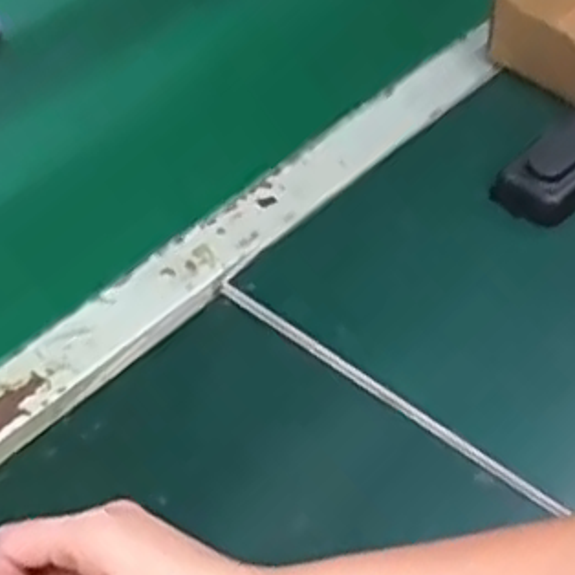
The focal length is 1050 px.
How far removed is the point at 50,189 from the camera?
93.3 cm

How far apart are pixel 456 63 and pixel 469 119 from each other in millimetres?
50

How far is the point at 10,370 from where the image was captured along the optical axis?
0.566 metres

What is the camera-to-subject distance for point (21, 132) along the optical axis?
0.917 m

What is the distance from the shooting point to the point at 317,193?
65.1cm

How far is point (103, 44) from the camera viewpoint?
0.902m

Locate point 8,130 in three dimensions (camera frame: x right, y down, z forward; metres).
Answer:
(-0.227, -0.128, 0.915)

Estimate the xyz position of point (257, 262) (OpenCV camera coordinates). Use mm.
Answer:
(-16, -14, 611)

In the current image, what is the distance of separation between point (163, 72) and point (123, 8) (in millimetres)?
58

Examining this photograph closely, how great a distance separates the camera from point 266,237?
0.628 meters

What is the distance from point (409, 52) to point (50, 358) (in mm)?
446

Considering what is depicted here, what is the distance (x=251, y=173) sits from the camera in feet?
3.050

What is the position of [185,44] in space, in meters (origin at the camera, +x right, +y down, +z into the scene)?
(-0.082, -0.200, 0.905)

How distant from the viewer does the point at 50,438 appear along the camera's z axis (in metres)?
0.545

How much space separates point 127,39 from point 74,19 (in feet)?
0.143

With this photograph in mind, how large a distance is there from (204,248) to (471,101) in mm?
223

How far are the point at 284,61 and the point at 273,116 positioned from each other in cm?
4.7

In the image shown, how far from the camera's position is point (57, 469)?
1.723 ft
